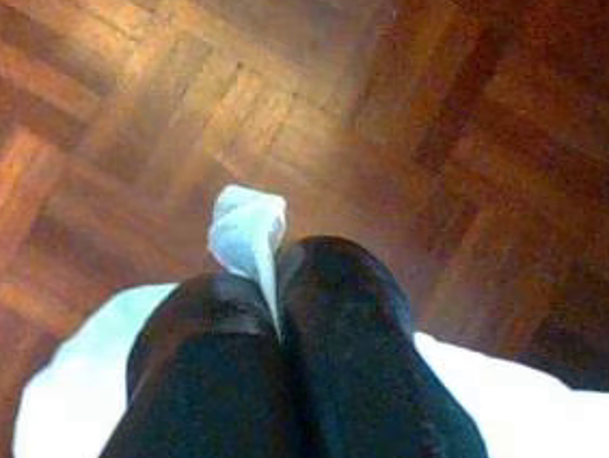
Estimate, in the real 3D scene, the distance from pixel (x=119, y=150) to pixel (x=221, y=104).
approximately 3.4 inches
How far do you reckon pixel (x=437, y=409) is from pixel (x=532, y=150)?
approximately 26.7 inches
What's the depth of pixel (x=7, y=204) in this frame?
approximately 25.7 inches
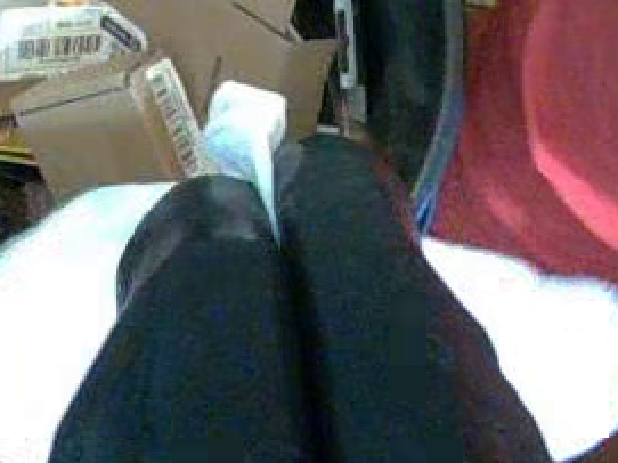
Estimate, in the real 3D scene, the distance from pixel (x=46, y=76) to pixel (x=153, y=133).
approximately 3.1 inches
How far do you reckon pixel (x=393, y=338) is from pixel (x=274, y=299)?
approximately 0.3 inches
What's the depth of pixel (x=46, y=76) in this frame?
approximately 18.5 inches
